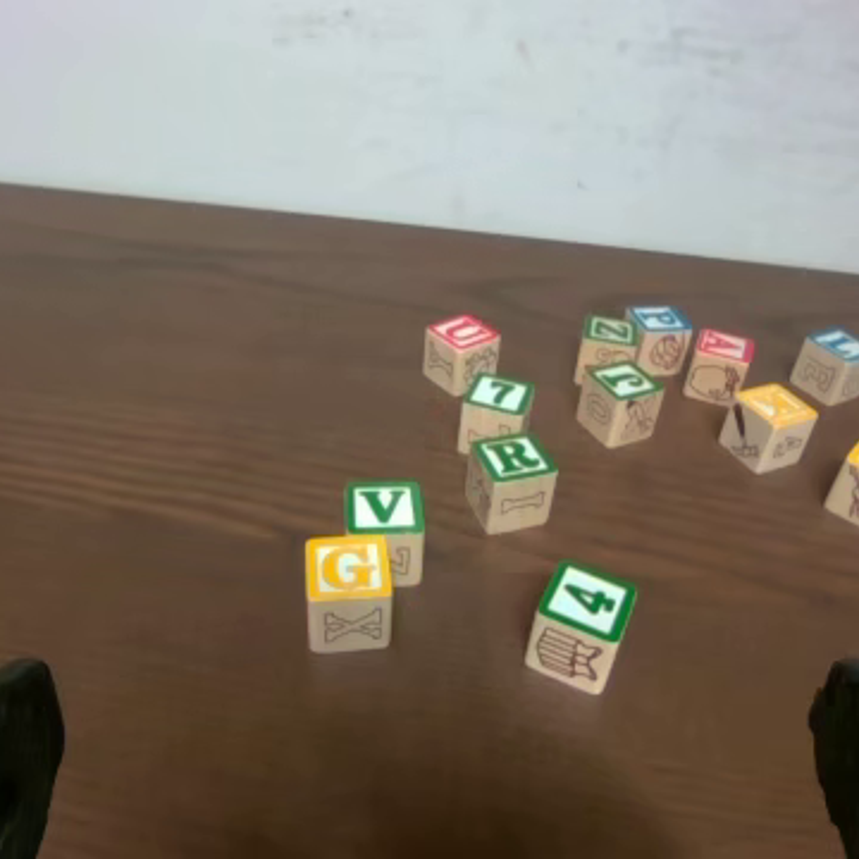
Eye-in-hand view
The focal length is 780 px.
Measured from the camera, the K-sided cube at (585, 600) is 27.3 cm away.
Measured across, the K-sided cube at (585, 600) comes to 2.9 cm.
